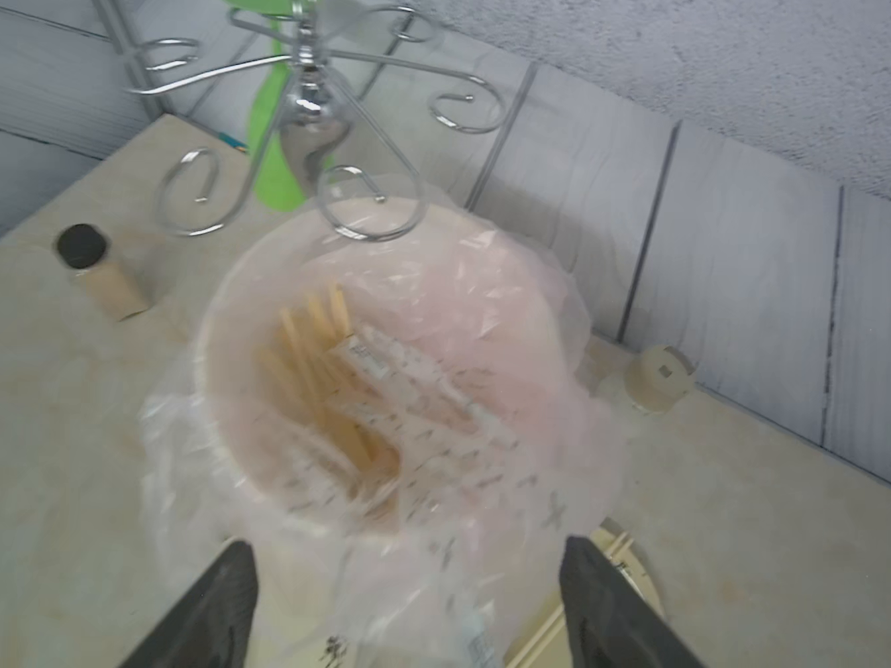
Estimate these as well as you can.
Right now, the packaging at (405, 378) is 0.196 meters from the gripper tips.
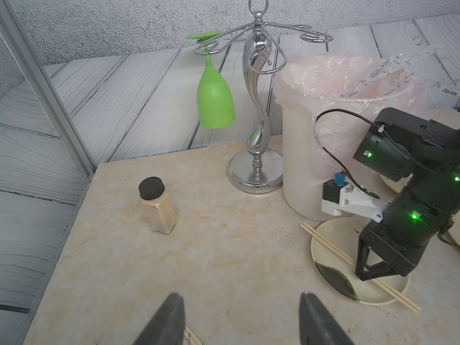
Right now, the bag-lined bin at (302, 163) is 0.327 meters from the gripper tips.
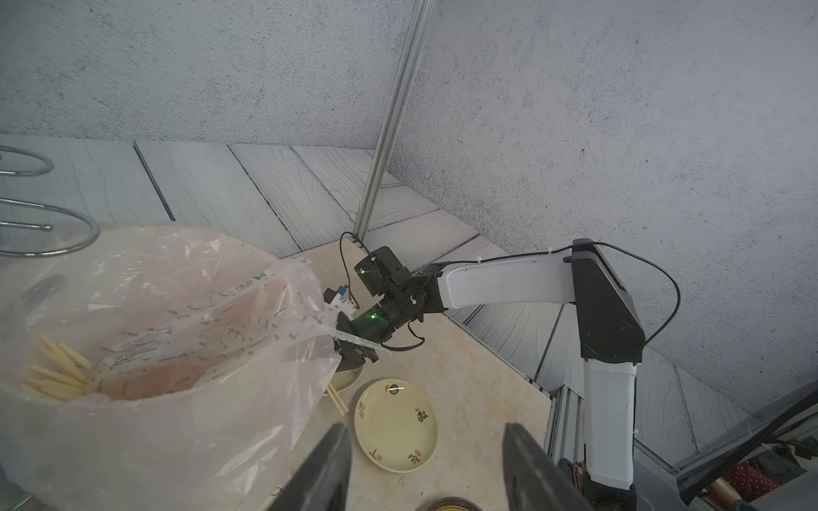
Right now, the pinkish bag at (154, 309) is 0.313 meters from the gripper tips.
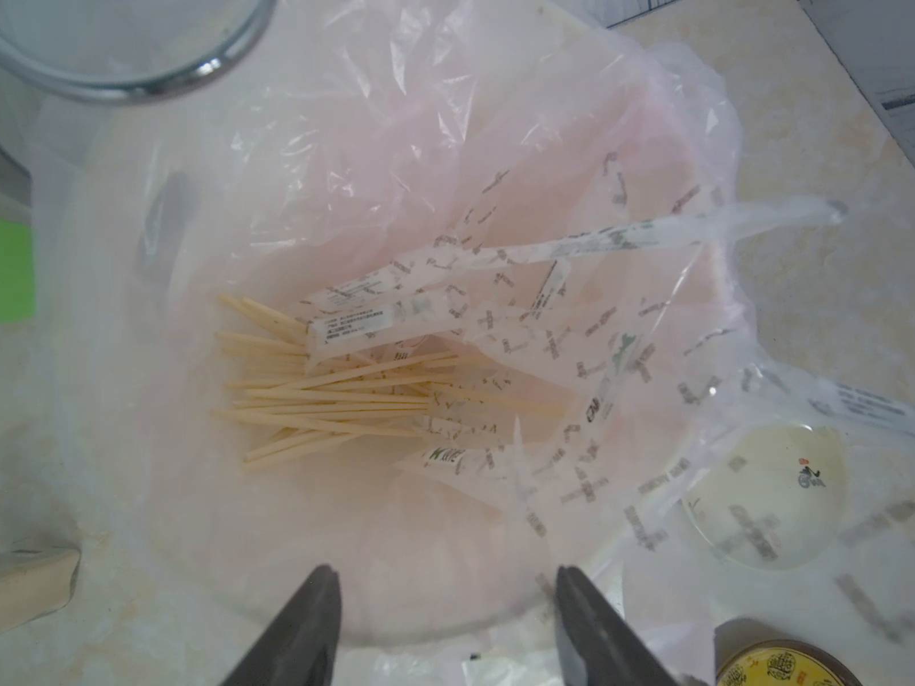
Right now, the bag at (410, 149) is 0.161 meters from the gripper tips.
